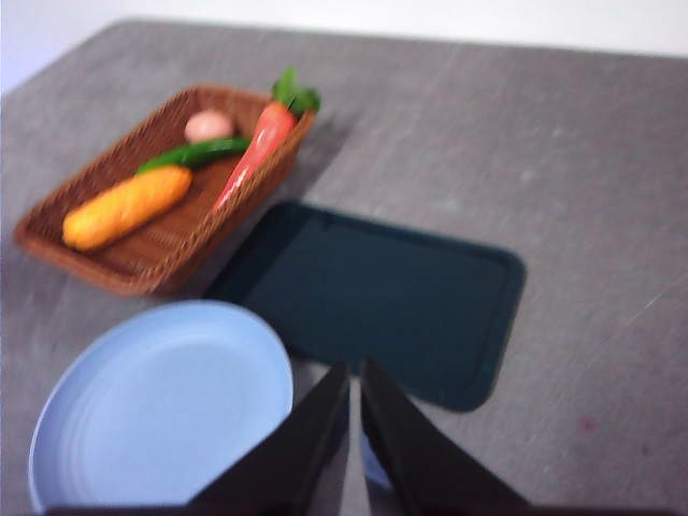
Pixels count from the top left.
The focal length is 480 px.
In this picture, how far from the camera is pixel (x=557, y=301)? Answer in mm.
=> Its depth is about 410 mm.
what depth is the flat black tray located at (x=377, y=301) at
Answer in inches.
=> It's roughly 17 in from the lens.
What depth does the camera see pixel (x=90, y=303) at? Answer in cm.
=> It's roughly 48 cm from the lens.
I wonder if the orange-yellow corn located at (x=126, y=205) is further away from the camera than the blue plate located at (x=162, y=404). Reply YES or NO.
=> YES.
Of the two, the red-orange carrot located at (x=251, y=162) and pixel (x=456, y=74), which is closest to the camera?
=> Closer: the red-orange carrot located at (x=251, y=162)
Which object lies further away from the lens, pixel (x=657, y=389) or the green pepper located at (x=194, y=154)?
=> I'd go with the green pepper located at (x=194, y=154).
